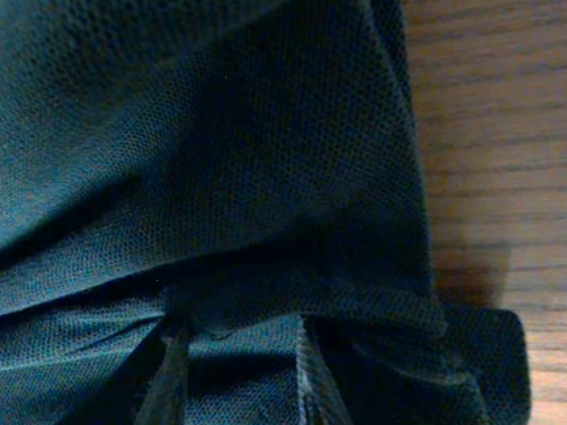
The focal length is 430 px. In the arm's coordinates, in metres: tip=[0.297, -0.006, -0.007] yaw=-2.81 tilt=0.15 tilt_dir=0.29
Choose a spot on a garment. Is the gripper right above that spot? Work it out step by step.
Garment: pixel (128, 237)
Where the gripper would land: (241, 343)
Gap right in the image ≈ -0.022 m
Gap up in the image ≈ 0.026 m
Image right, in the arm's axes = (cos(yaw), sin(yaw)) = (cos(-2.81), sin(-2.81)) = (-0.946, -0.326)
Image up, in the arm's axes = (-sin(yaw), cos(yaw)) = (0.326, -0.946)
Move = gap right · image right + gap up · image up = -0.022 · (-0.946, -0.326) + 0.026 · (0.326, -0.946) = (0.029, -0.017) m
Goal = tip + move = (0.297, -0.006) + (0.029, -0.017) = (0.326, -0.023) m
Distance to move = √(0.029² + (-0.017)²) = 0.034 m
Lined up (within 0.02 m)? 0.034 ≥ 0.02, so no
